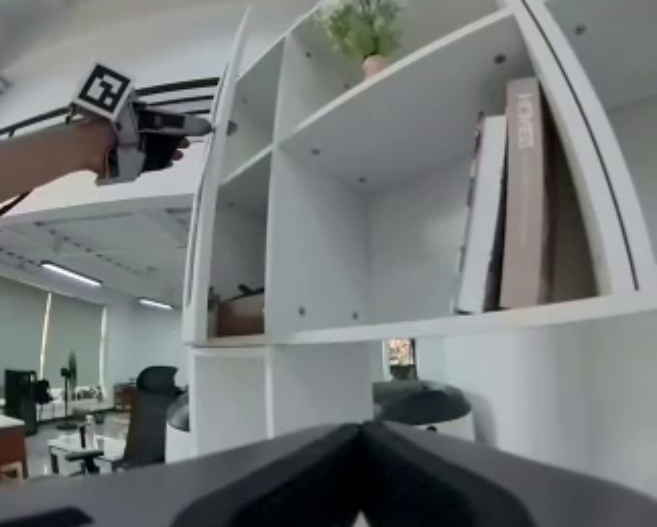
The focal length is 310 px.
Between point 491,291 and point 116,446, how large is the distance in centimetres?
268.4

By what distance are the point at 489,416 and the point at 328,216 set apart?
116.7cm

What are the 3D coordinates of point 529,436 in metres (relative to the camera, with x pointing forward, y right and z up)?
(0.834, 0.680, -0.603)

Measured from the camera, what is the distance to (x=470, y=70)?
12.69 inches

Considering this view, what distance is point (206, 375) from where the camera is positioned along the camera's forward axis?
0.588 m

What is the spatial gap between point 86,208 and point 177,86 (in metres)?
1.393

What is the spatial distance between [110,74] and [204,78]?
9.613 feet

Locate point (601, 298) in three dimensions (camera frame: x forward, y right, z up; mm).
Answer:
(160, 184, -23)

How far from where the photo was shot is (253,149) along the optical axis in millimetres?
809

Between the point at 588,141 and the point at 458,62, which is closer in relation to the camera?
the point at 588,141

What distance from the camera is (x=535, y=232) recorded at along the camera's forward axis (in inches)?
10.16

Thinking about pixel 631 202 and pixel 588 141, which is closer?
pixel 631 202

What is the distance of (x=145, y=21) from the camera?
9.219ft

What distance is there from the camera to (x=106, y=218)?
2.740 m

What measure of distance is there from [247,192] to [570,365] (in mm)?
960

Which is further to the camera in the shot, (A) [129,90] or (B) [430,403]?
(B) [430,403]

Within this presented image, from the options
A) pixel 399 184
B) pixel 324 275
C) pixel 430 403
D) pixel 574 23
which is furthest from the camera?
pixel 430 403

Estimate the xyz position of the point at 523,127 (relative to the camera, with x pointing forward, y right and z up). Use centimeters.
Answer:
(28.0, 21.0, 15.2)

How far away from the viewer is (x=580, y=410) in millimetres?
614

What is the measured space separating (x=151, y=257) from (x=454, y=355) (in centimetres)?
385.9

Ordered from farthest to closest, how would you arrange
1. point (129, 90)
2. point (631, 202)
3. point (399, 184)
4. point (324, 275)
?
point (399, 184)
point (324, 275)
point (129, 90)
point (631, 202)

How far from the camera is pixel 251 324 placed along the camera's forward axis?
1.716ft

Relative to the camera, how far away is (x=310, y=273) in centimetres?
49.1
